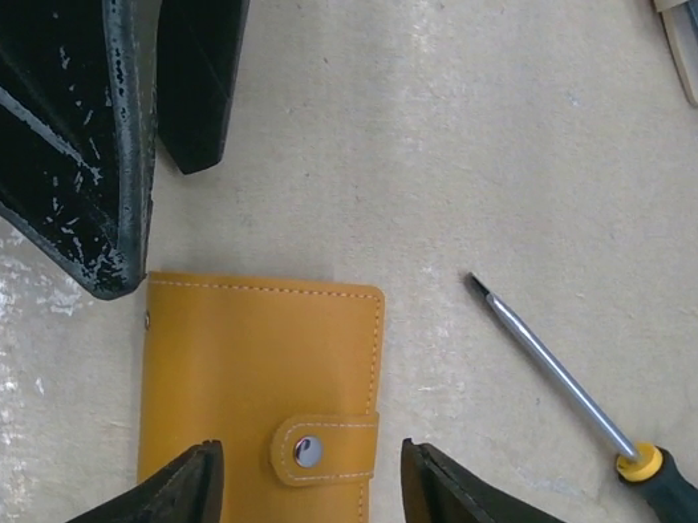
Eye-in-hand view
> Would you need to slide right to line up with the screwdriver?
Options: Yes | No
Yes
